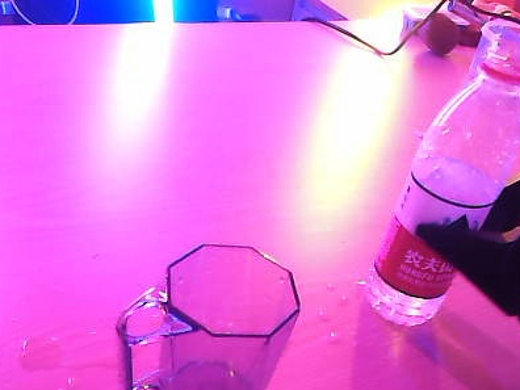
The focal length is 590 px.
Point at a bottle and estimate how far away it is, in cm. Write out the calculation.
Location: (466, 154)
Opposite edges: (414, 159), (498, 195)
Apparent span = sqrt((498 - 414)**2 + (195 - 159)**2) = 91 px
Physical span ~ 6.4 cm
Distance from the camera = focal length * physical span / apparent span = 590 * 6.4 / 91 = 41.5 cm
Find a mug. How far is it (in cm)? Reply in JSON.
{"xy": [204, 336], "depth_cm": 32.1}
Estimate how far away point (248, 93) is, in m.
0.805
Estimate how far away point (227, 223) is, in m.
0.571
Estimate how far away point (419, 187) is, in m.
0.434
